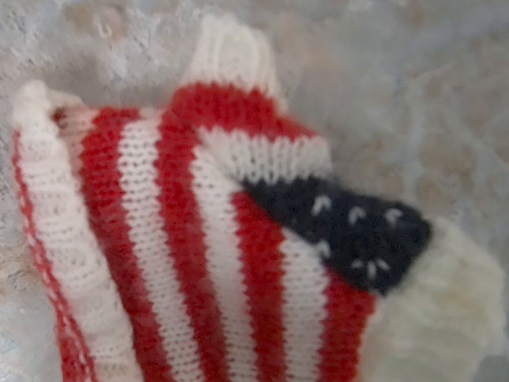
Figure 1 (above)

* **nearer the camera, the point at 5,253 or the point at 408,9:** The point at 5,253
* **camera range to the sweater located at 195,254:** 91 mm
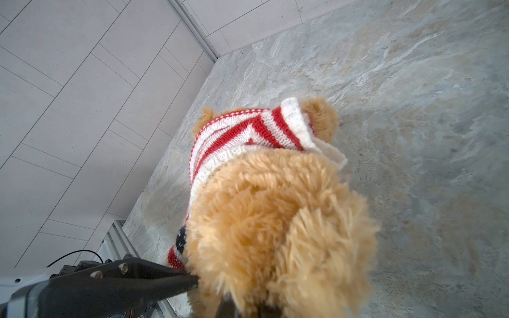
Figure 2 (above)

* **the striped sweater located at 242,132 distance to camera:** 148 mm
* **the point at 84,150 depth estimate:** 557 mm
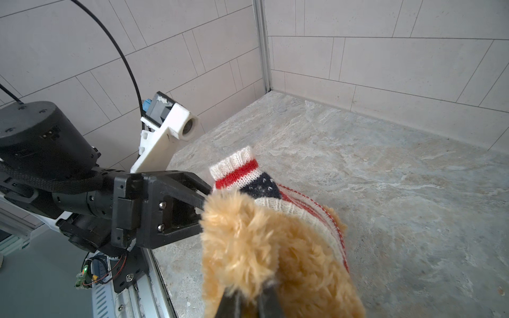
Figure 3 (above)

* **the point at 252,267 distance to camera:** 70 mm
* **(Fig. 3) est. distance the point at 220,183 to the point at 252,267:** 76 mm
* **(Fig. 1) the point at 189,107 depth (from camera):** 90 mm
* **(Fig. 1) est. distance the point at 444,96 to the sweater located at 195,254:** 78 mm
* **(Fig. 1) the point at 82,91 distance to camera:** 103 mm
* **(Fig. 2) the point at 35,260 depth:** 520 mm
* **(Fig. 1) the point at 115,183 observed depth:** 86 mm
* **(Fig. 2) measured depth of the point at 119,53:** 578 mm
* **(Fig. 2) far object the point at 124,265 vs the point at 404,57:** The point at 404,57
